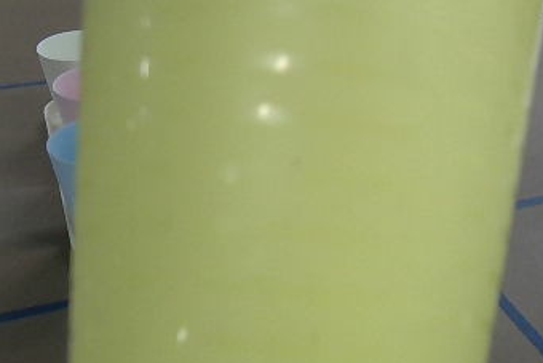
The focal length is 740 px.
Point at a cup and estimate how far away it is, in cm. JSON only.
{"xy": [310, 56], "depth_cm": 11.8}
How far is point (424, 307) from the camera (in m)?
0.125
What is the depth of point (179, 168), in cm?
12.2
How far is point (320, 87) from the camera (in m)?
0.119
